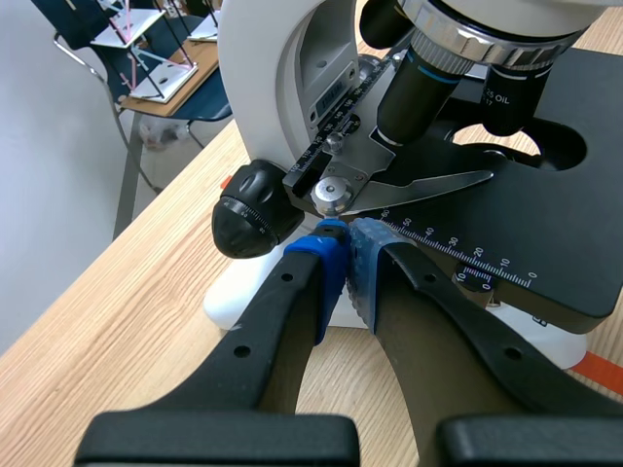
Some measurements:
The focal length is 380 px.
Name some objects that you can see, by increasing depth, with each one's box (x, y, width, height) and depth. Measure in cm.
- red tape strip: [571, 352, 52, 43], 27.6 cm
- microscope: [204, 0, 419, 368], 40.3 cm
- blue chair: [31, 0, 201, 193], 91.6 cm
- wooden board: [121, 40, 97, 77], 113.0 cm
- clear plastic bag: [139, 115, 50, 36], 168.3 cm

